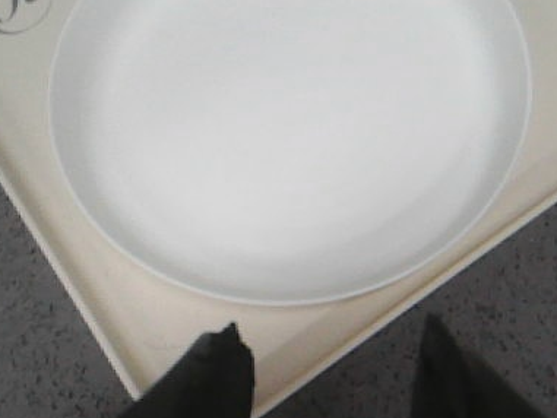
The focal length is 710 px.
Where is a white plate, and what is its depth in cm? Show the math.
Location: (290, 81)
Opposite edges: (51, 103), (528, 103)
Size in pixels = 528 - 51 = 477 px
Physical size ~ 18.3 cm
Depth = focal length * physical size / size in pixels = 710 * 18.3 / 477 = 27.2 cm
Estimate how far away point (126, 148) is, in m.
0.288
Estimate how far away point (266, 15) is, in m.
0.308
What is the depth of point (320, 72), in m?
0.298
